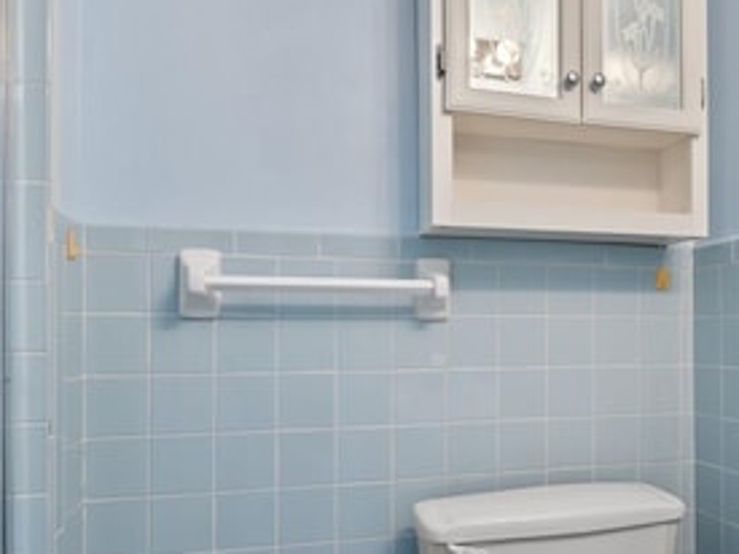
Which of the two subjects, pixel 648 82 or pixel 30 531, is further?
pixel 648 82

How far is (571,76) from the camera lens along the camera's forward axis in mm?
1345

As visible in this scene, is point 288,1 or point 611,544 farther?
point 288,1

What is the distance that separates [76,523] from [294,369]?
1.40 ft

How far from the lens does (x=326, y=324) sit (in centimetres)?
144

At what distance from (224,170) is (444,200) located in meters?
0.40

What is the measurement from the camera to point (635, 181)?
5.03ft

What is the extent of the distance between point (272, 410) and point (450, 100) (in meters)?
0.64

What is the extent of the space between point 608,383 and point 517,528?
42 centimetres

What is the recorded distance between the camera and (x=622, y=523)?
4.01 ft

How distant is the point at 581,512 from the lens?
1222mm

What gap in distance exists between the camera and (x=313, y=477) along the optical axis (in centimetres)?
140

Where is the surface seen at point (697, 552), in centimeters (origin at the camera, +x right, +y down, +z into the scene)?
(70, 59, 145)

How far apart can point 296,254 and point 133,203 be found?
0.28 metres

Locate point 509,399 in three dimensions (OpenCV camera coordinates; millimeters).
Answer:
(282, 246, 1452)

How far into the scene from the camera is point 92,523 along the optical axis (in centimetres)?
136

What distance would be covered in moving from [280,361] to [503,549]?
1.74 feet

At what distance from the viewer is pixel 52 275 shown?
1237 mm

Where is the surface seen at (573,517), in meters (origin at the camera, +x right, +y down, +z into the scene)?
(0.35, 0.42, 1.22)

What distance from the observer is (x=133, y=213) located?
142cm

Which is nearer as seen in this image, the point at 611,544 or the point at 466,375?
the point at 611,544
